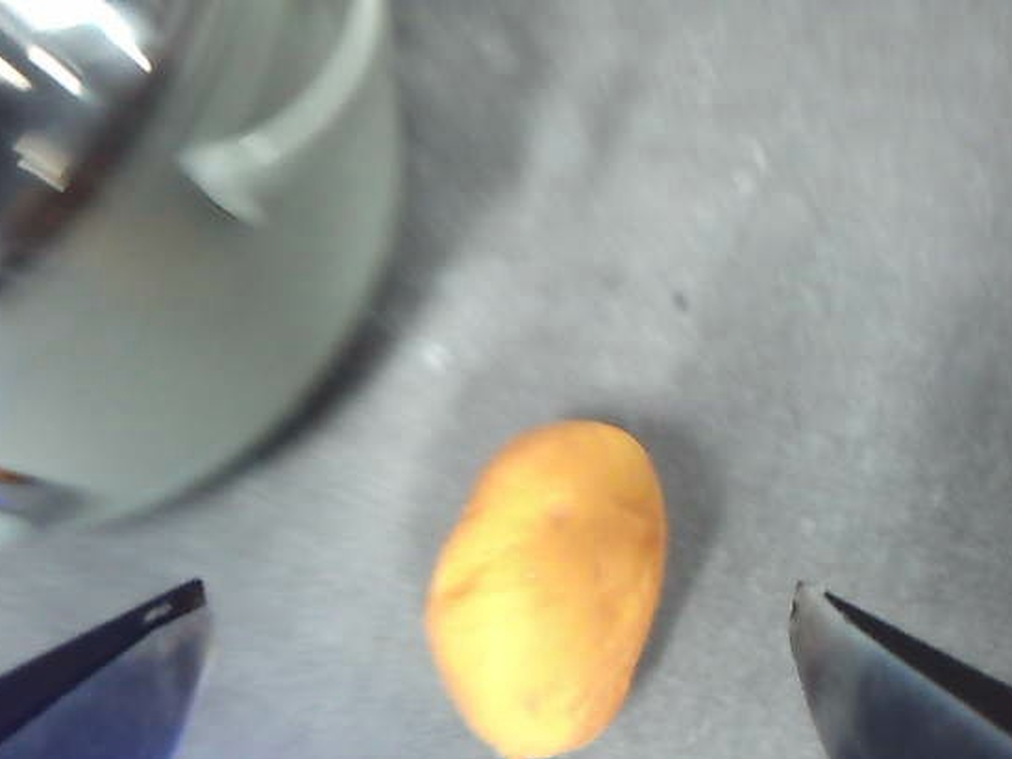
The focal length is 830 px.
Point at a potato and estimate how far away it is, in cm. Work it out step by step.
Position in the image: (550, 565)
Opposite edges: (490, 745), (603, 424)
Size in the image = sqrt((603 - 490)^2 + (745 - 424)^2) = 340 px
Actual size ≈ 9.2 cm
Distance from the camera = focal length * actual size / size in the image = 830 * 9.2 / 340 = 22.5 cm
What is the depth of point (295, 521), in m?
0.295
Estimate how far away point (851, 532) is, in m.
0.251
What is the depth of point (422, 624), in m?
0.275
